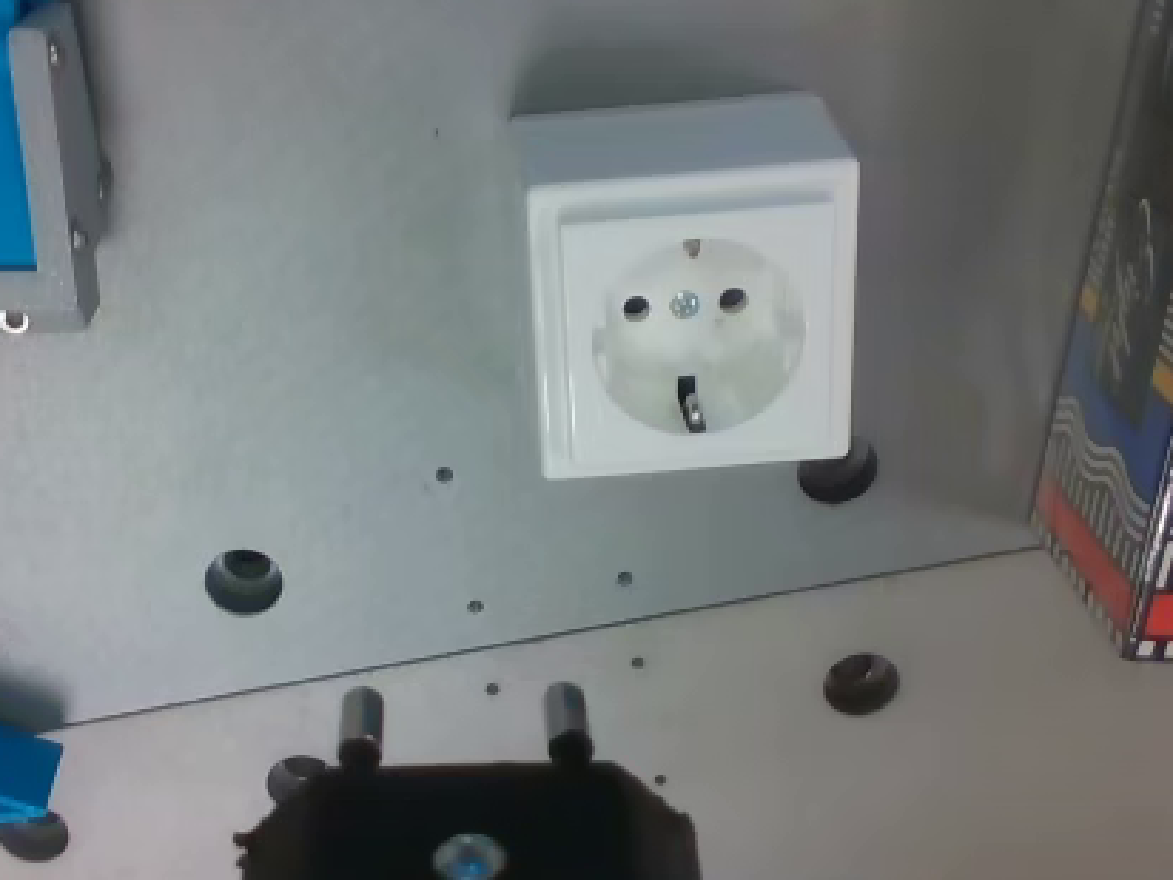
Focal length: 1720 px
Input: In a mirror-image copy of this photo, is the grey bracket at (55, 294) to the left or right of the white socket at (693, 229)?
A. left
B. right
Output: B
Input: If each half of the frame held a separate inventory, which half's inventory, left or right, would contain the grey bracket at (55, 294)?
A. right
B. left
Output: B
